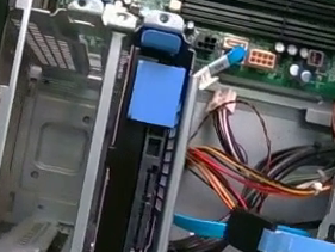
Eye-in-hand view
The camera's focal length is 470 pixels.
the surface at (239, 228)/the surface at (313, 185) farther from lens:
The surface at (313, 185)
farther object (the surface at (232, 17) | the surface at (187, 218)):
The surface at (232, 17)
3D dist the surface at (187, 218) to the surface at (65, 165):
13.3 centimeters
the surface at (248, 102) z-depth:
36.8 centimeters
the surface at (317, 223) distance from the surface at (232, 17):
16.5 centimeters
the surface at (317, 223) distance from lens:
36.0 centimeters
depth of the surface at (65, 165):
35.0 centimeters
